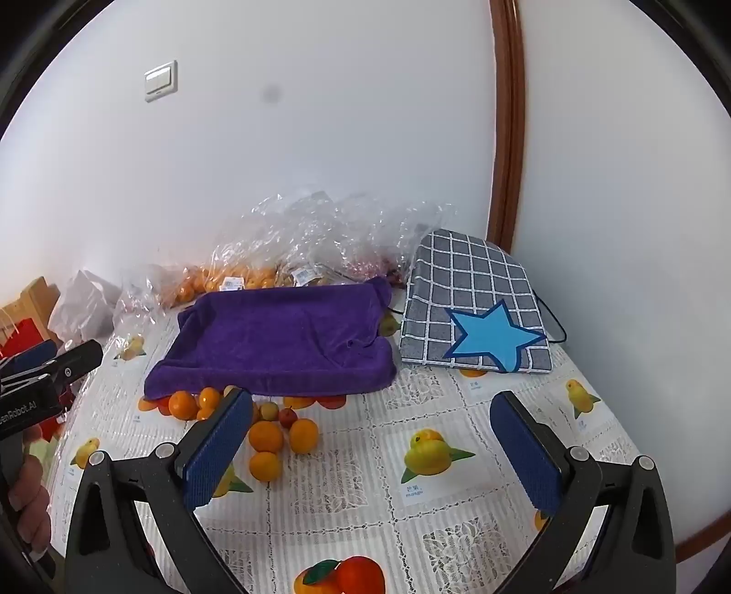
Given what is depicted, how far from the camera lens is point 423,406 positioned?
33.6cm

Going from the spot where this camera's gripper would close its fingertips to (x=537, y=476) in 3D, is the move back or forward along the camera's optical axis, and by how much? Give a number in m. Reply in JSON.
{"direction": "back", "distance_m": 0.064}

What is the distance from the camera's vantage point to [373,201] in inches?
18.10

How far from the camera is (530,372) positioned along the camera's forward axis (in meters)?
0.36

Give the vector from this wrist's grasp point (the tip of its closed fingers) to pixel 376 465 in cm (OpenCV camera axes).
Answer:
(0.5, 13.1, 14.2)

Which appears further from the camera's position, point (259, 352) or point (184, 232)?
point (184, 232)

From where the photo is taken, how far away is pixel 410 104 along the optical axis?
499 mm

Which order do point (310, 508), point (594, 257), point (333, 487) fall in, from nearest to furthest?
point (310, 508)
point (333, 487)
point (594, 257)

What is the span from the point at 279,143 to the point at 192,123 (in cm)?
22.2

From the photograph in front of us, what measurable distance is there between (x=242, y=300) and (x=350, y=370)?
0.928 ft

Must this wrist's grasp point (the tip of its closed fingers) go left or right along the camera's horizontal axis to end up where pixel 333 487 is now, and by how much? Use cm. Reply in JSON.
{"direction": "left", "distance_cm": 4.0}

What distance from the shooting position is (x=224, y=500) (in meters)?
0.22

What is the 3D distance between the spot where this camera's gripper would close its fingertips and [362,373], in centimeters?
21.6

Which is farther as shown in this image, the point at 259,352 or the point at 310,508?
the point at 259,352

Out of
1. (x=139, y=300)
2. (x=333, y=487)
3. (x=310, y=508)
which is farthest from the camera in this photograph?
(x=139, y=300)

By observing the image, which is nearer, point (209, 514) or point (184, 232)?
point (209, 514)

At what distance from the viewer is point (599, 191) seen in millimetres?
350

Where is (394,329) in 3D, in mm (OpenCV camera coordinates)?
(38, 30, 464)

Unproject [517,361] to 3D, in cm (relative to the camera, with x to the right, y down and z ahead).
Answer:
(21.1, 7.2, 36.1)

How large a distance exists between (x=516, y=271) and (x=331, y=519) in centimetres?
52.7

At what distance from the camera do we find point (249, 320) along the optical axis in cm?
47.4

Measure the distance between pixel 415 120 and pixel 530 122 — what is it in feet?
0.91

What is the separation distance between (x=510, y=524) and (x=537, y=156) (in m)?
0.69

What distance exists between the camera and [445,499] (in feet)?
0.76

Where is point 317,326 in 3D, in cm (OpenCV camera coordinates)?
(-8.8, 2.6, 45.9)

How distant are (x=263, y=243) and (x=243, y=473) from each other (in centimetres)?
46.5

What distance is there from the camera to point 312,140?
516 mm
